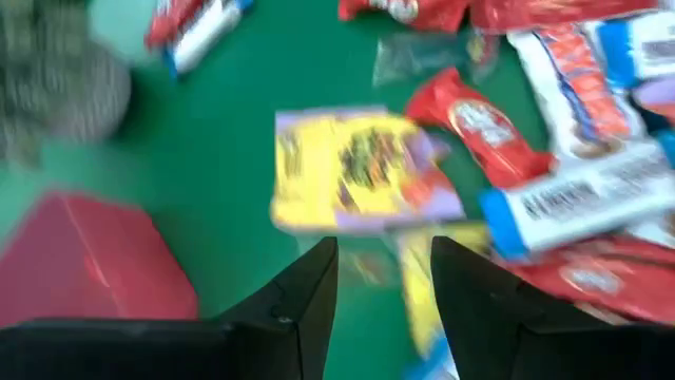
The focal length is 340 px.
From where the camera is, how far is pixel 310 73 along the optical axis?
0.804 ft

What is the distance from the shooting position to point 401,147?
0.632 ft

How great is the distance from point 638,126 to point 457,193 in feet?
0.291

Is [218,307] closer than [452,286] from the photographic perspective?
No

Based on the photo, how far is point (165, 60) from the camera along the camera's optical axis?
300mm

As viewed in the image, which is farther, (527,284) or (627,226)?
(627,226)

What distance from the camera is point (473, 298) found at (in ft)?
0.241

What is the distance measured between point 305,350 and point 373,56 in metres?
0.205

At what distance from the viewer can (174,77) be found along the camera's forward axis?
0.294 m

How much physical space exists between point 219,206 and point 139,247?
0.062m

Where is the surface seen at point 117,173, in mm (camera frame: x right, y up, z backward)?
(-203, 18, -309)

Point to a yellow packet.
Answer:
(359,168)

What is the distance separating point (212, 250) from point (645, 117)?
0.273m

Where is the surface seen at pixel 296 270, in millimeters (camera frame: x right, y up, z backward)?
(-10, -18, -80)

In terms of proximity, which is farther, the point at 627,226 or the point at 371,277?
the point at 371,277

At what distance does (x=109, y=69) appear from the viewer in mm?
273

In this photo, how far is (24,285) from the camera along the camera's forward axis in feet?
0.945

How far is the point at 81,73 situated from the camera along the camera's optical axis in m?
0.242
